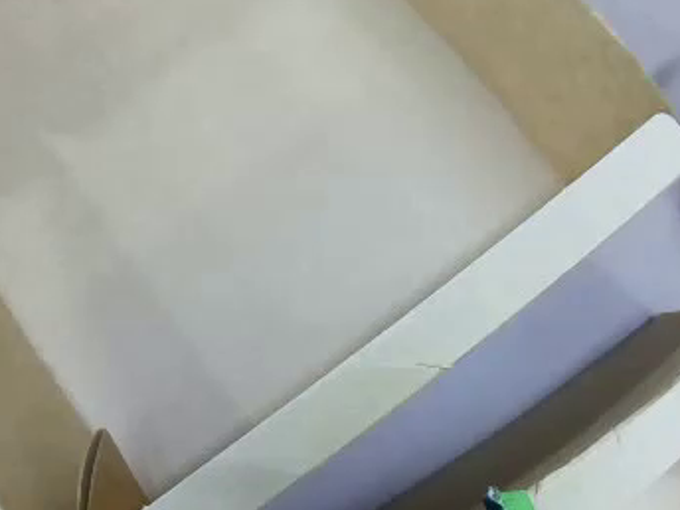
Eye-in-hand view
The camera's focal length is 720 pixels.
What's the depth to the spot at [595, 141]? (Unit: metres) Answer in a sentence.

The spot at [595, 141] appears at a camera distance of 0.213 m.

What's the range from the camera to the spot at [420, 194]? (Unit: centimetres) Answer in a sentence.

Seen from the camera, the spot at [420, 194] lies at a depth of 25.0 cm.

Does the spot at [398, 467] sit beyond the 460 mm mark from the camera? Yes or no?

No.

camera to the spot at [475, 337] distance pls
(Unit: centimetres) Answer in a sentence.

Relative to the camera, the spot at [475, 337] sits at a depth of 15.4 cm.

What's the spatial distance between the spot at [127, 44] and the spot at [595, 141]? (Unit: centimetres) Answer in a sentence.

The direct distance between the spot at [127, 44] and the spot at [595, 141] works out to 17.2 cm.

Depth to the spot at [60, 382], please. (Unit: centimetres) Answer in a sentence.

The distance from the camera to the spot at [60, 382] is 23.5 cm.

